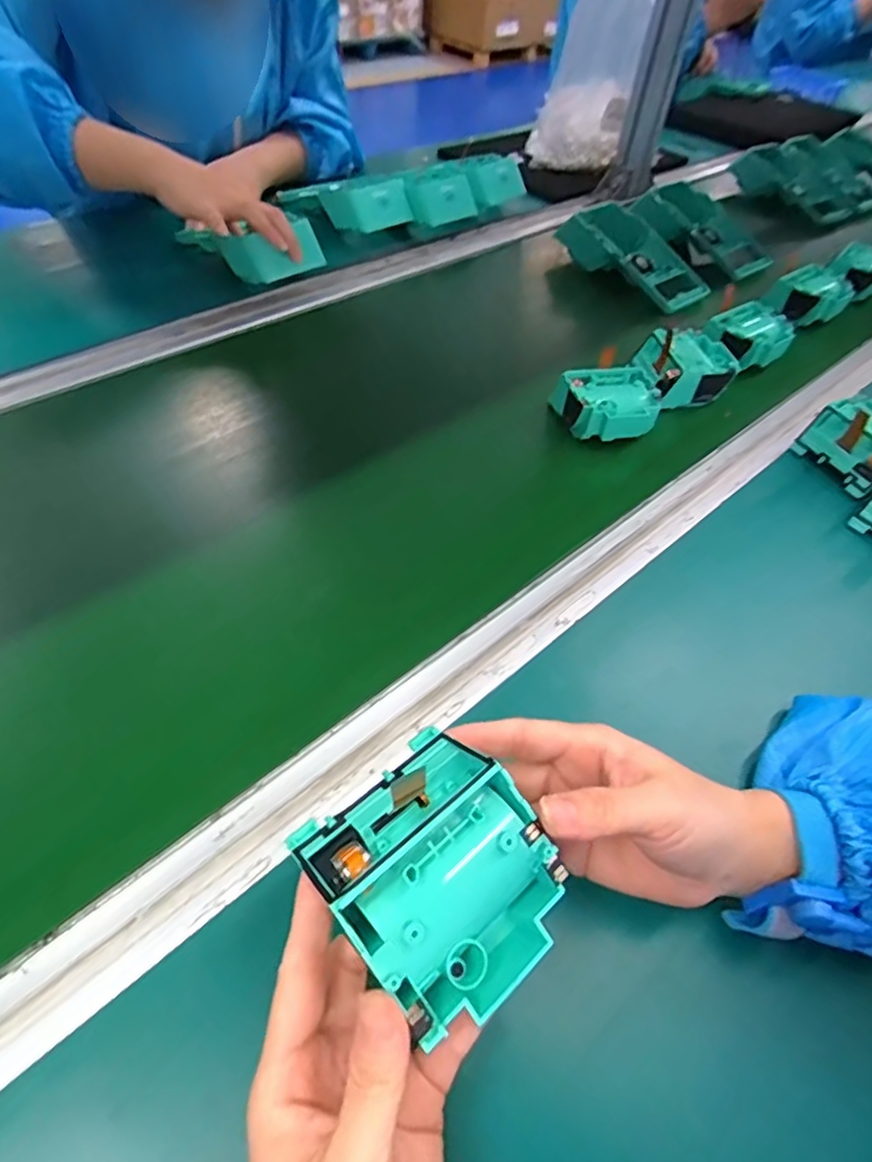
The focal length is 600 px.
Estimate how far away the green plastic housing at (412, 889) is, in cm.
21.9
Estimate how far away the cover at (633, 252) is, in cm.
72.6
